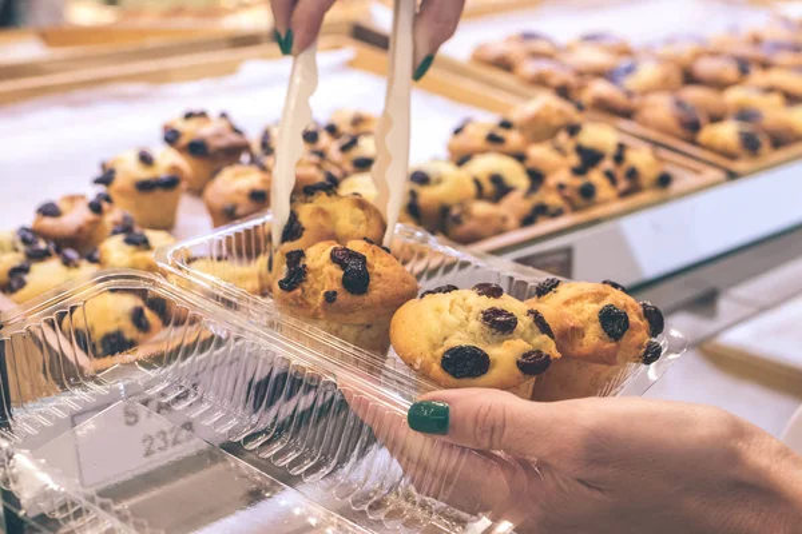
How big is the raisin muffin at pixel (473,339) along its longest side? 0.05 metres
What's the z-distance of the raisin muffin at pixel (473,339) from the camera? 0.41 metres
